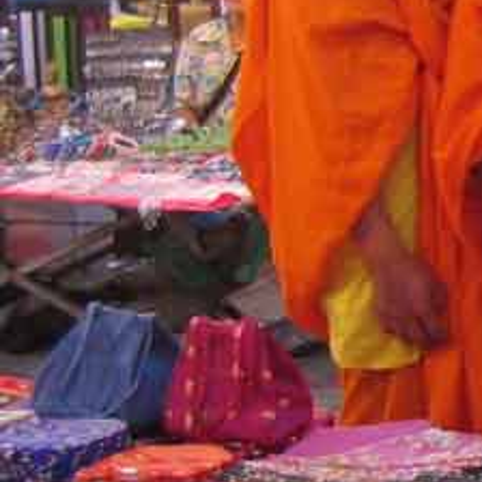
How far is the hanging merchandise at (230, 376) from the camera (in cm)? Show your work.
Edges: (162, 419), (316, 420)
Actual span ~ 27.1 cm
Apparent span = sqrt((316 - 162)**2 + (420 - 419)**2) = 154 px
Focal length ~ 2200 px
Depth = focal length * actual span / apparent span = 2200 * 27.1 / 154 = 387.1 cm
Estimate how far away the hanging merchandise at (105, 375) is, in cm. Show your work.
Edges: (40, 367), (169, 390)
Actual span ~ 23.5 cm
Apparent span = sqrt((169 - 40)**2 + (390 - 367)**2) = 131 px
Depth = focal length * actual span / apparent span = 2200 * 23.5 / 131 = 394.7 cm
